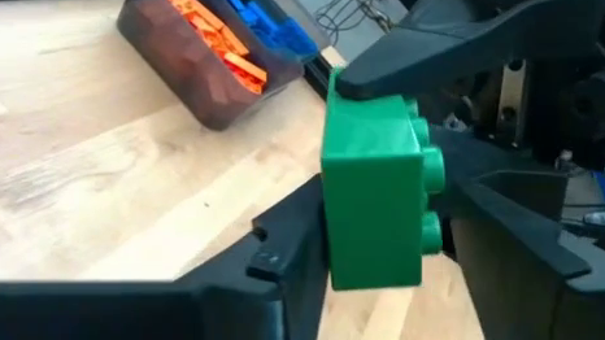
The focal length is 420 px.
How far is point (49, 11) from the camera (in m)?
0.423
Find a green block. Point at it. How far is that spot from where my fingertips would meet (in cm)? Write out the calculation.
Where the fingertips would meet: at (391, 199), depth ~ 11.0 cm
Green block: at (382, 164), depth ~ 8.0 cm
Ahead = object depth - fingertip depth = 8.0 - 11.0 = -3.0 cm
Right of the fingertips ~ -0.4 cm
Down from the fingertips ~ -1.2 cm
Total distance = sqrt(ahead**2 + right**2 + down**2) = sqrt((-3.0)**2 + (-0.4)**2 + (-1.2)**2) = 3.3 cm
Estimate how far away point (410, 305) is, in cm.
55.3
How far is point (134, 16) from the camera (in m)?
0.461
